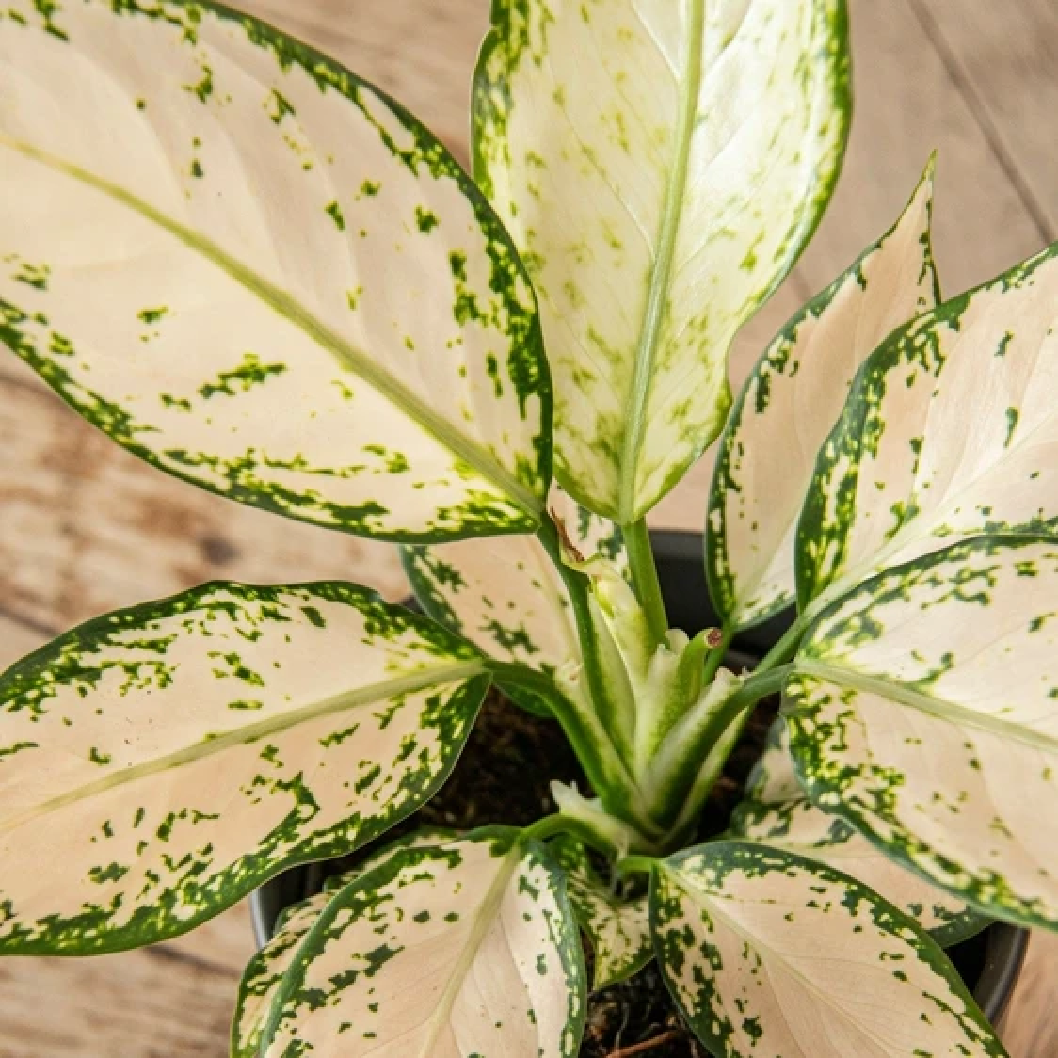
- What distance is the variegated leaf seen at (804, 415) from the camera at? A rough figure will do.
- ~344 mm
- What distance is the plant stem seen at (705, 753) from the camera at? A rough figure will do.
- ~329 mm
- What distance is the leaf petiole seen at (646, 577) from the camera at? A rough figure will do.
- ~317 mm
